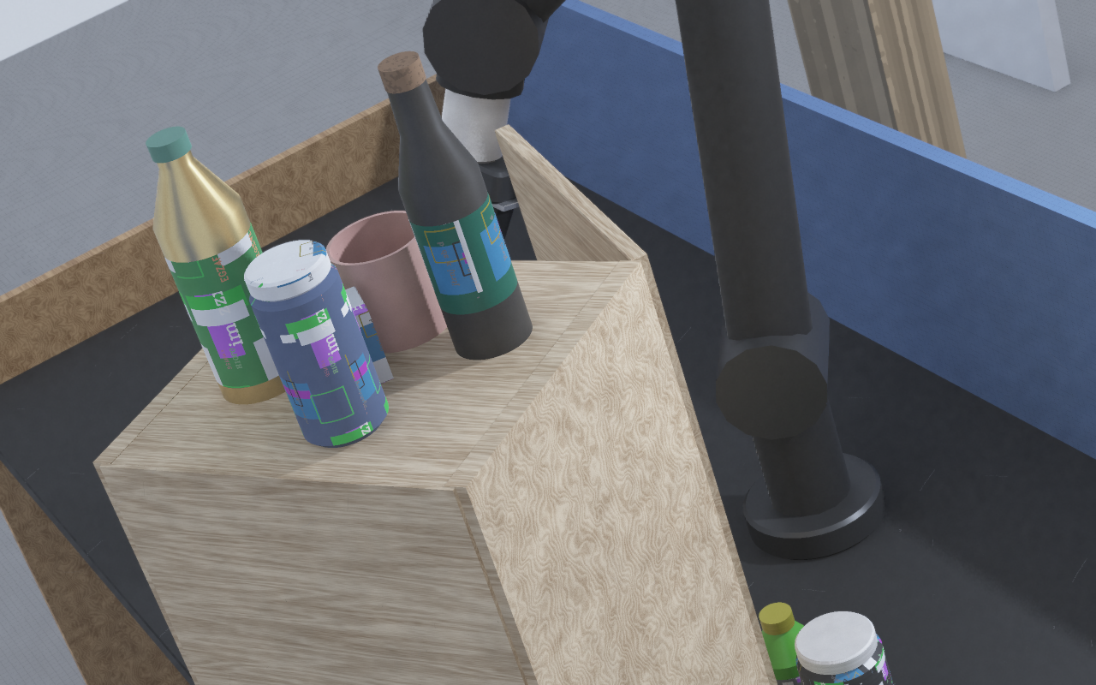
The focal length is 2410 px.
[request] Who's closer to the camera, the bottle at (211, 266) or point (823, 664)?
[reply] the bottle at (211, 266)
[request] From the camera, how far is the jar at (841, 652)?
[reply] approximately 2.05m
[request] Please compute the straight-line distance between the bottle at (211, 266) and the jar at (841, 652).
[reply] approximately 0.67m
